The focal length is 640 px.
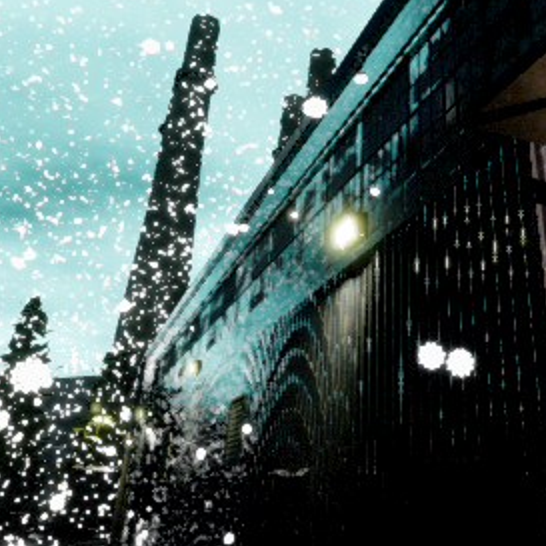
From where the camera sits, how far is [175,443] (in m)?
16.6

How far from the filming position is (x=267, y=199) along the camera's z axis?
1145 centimetres

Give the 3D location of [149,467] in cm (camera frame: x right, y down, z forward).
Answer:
(-332, 532, 2045)

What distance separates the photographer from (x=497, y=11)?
4.83 metres

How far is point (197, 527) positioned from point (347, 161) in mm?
7538

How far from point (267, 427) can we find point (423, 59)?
533 cm

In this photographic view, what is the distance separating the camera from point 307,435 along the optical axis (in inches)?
295

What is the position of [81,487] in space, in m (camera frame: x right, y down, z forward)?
(-13.61, 15.25, 54.47)

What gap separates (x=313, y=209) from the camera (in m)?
9.14

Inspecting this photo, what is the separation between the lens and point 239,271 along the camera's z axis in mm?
13531

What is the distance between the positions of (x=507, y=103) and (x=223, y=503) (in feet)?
28.7

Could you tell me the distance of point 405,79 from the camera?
257 inches

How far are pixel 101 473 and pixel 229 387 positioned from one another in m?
46.5

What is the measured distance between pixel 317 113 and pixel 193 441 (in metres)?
12.2

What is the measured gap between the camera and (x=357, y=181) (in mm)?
7548

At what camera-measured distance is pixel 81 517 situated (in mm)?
49349

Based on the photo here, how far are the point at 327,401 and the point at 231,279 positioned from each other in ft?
24.3

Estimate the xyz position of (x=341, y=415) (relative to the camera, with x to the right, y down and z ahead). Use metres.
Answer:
(0.71, 1.35, 6.60)
